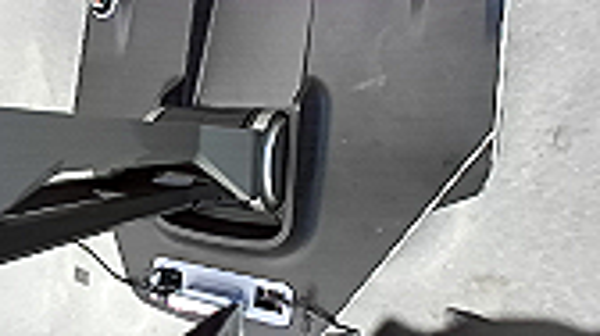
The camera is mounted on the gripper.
| straight-line distance the point at (587, 223) to the point at (444, 237) (millimetres) | 238 |
| the point at (555, 259) observed depth (millimetres) | 592 |
| camera range to the point at (587, 223) (millimetres) | 574 |
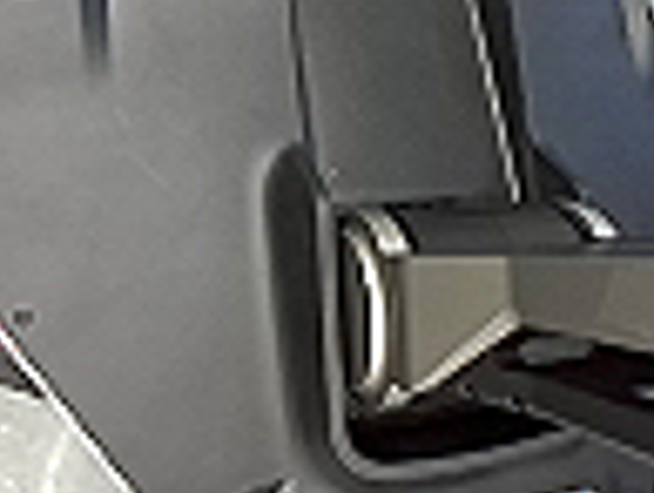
| straight-line distance the point at (461, 37) to the point at (138, 10) (millimetres) | 271 |
| the point at (117, 199) observed depth (millimetres) | 396 |
| camera range to the point at (246, 10) (millimetres) | 432 |
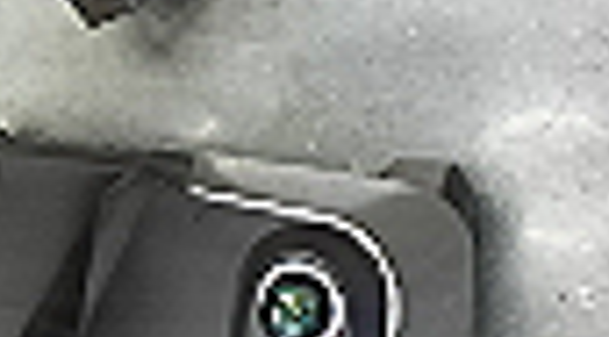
| straight-line distance the point at (598, 225) to the point at (39, 125) (millimetres) | 669 |
| the point at (598, 225) observed depth (millimetres) | 588 |
| camera range to the point at (605, 82) (millimetres) | 583 |
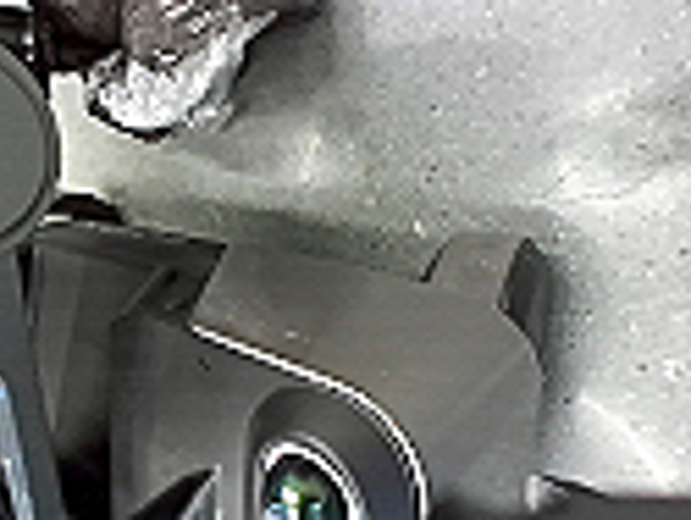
| straight-line distance the point at (483, 107) to the point at (124, 212) (millimetres) | 528 |
| the point at (339, 401) observed depth (millimetres) | 233 |
| camera range to the point at (290, 406) (millimetres) | 244 |
